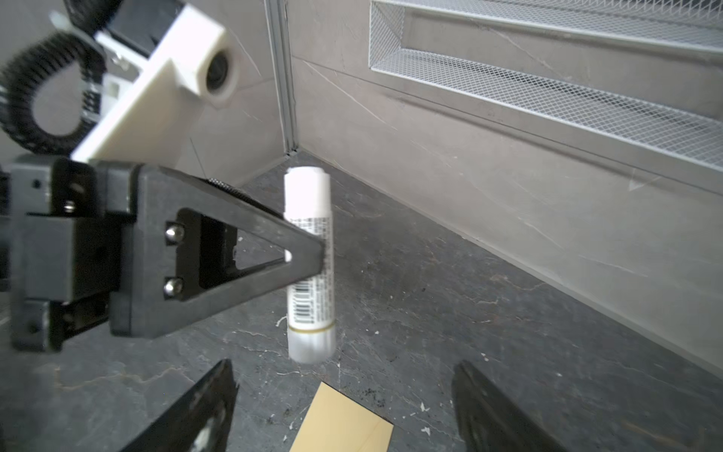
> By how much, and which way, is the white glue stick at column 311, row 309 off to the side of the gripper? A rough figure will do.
Left: 16 millimetres
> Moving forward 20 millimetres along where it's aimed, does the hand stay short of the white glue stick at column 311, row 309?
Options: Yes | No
Yes
